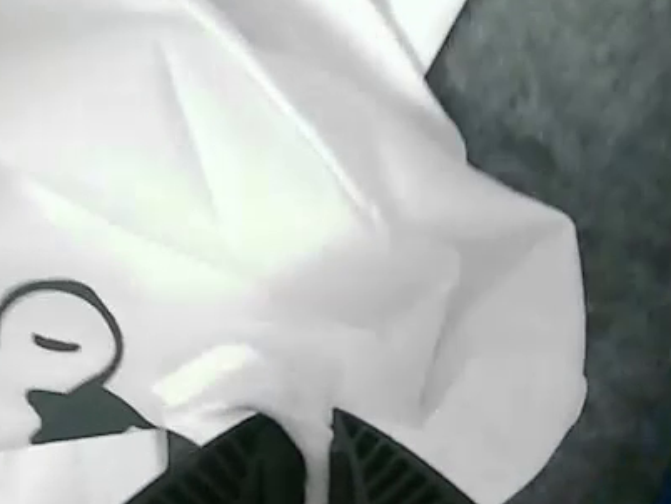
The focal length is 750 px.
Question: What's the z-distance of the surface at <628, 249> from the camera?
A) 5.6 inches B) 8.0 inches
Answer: B

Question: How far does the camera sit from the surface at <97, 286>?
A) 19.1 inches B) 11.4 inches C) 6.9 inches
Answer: C

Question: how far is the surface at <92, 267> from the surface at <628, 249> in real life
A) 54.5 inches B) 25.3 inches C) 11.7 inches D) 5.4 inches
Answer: D

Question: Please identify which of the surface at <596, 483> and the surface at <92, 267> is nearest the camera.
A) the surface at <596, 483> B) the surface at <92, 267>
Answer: B

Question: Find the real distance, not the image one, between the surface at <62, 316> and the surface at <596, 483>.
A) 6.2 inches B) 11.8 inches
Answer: A

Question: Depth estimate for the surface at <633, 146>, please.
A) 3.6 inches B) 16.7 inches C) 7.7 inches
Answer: C

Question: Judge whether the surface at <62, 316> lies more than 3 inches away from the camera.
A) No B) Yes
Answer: B

